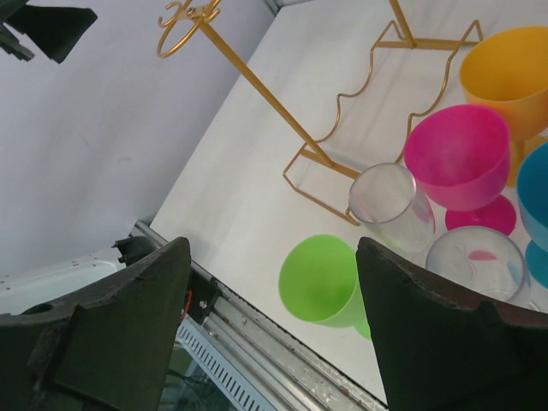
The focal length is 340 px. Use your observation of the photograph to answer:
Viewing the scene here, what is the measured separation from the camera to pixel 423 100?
1.717ft

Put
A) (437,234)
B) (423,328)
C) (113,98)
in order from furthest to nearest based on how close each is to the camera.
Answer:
(113,98), (437,234), (423,328)

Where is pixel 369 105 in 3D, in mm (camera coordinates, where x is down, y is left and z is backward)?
(-174, -162, -583)

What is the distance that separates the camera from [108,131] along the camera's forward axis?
77.4 cm

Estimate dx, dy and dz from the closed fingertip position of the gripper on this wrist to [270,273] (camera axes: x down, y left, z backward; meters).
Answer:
(0.096, 0.009, -0.404)

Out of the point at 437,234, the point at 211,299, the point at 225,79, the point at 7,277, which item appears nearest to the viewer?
the point at 437,234

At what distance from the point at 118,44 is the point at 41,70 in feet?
0.545

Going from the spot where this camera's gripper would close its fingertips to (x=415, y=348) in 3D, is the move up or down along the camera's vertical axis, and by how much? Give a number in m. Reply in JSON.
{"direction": "down", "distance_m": 0.021}

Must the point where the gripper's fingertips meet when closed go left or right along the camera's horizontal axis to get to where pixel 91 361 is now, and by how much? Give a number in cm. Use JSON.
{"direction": "left", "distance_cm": 3.6}

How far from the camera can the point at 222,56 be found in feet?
2.988

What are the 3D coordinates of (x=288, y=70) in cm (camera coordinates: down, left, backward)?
(-31.1, -2.8, -77.1)

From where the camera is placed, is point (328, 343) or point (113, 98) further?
point (113, 98)

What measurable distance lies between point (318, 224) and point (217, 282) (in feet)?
0.727

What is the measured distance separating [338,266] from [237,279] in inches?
11.19

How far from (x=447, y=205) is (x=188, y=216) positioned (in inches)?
22.53

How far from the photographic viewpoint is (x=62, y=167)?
2.404ft

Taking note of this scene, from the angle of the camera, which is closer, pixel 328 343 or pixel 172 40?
pixel 328 343

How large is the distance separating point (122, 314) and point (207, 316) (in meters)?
0.542

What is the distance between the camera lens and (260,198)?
2.114ft

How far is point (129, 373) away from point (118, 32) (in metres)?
0.835

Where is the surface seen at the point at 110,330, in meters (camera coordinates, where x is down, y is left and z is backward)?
(0.029, 0.038, -0.076)

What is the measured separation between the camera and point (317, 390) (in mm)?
429

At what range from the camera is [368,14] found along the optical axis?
693 mm

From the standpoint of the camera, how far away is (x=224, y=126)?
2.722 feet

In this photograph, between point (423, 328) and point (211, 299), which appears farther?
point (211, 299)

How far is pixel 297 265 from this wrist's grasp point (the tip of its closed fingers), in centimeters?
19.6

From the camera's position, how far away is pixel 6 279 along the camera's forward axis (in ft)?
1.549
